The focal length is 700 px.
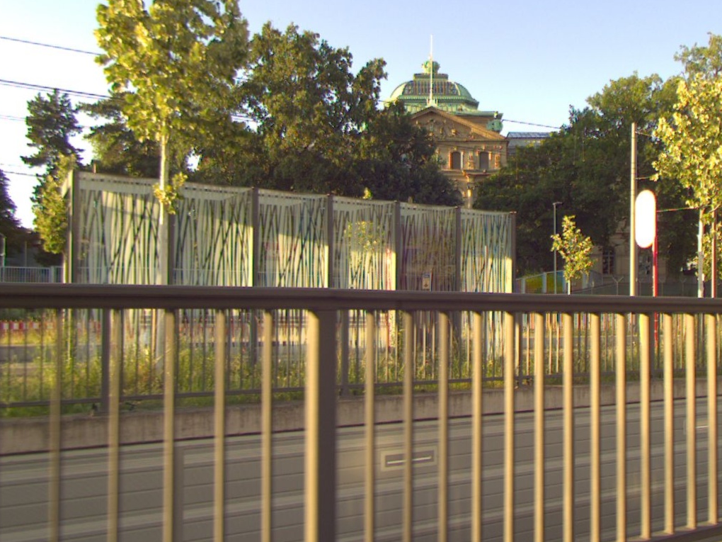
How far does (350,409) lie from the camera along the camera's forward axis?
7.61 meters

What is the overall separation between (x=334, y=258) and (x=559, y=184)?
50684 millimetres

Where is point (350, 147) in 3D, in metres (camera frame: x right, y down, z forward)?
(-0.68, -8.78, 52.11)

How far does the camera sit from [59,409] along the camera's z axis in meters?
6.52

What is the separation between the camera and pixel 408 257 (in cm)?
1175

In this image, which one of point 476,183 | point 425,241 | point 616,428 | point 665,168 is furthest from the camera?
point 476,183

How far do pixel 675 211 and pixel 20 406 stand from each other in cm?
5221

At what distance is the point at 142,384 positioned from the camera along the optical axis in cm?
787

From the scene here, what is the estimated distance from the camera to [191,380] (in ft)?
25.1

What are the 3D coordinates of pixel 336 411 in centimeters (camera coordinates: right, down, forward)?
(-25, 147, 755)

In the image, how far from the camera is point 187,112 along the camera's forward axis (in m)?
8.52

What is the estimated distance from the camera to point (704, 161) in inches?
484

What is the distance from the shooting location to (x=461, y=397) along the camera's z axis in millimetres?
8251

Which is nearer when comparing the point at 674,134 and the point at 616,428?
the point at 616,428

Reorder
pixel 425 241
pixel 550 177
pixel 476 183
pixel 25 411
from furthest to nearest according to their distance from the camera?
pixel 476 183 → pixel 550 177 → pixel 425 241 → pixel 25 411

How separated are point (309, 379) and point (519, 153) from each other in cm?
5936

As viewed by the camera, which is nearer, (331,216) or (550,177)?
(331,216)

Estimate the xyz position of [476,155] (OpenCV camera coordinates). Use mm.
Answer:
(13228, -12538, 78564)

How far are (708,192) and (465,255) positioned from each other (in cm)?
516

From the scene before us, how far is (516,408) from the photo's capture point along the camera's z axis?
8.58 metres

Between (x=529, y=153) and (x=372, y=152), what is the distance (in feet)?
60.8

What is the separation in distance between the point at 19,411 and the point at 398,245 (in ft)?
21.7

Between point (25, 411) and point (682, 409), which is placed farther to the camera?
point (682, 409)
